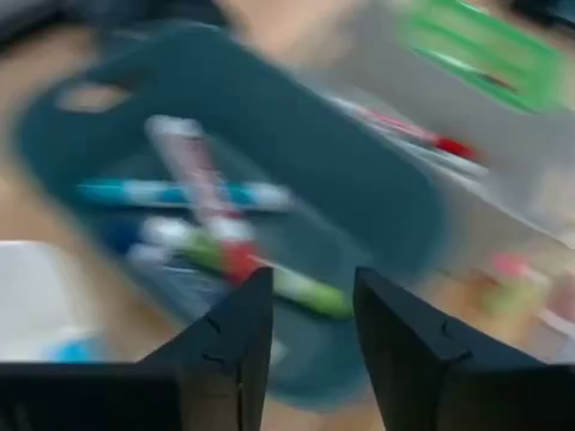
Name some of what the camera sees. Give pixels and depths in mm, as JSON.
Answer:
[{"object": "teal tray", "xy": [374, 193], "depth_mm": 249}]

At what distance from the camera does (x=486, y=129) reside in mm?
327

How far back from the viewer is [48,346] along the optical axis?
0.196 metres

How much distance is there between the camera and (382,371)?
0.084 metres

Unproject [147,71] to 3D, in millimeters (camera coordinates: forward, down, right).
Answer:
(251, -94, -91)

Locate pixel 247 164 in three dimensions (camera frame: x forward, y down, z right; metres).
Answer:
(0.287, -0.038, -0.030)

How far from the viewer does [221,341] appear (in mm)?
64

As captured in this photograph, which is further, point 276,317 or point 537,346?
point 537,346

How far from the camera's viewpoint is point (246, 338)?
0.066 m

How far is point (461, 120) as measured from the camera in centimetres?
33.6

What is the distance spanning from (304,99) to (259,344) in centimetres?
18.8

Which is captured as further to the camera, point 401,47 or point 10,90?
point 401,47

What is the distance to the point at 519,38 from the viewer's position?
0.384 m

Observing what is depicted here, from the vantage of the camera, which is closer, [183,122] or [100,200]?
[100,200]

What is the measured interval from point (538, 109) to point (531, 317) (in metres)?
0.165

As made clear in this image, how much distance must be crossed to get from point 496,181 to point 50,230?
341mm

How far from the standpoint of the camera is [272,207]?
0.269 metres

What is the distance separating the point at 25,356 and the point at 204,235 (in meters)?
0.111
